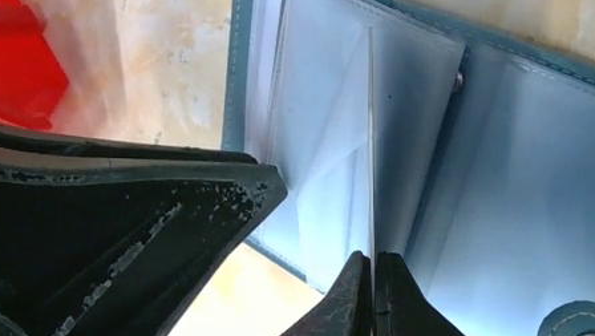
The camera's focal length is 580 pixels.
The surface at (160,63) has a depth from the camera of 23.4 centimetres.
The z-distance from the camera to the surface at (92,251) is 15.5 centimetres.
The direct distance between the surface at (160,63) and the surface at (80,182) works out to 10.0 centimetres.
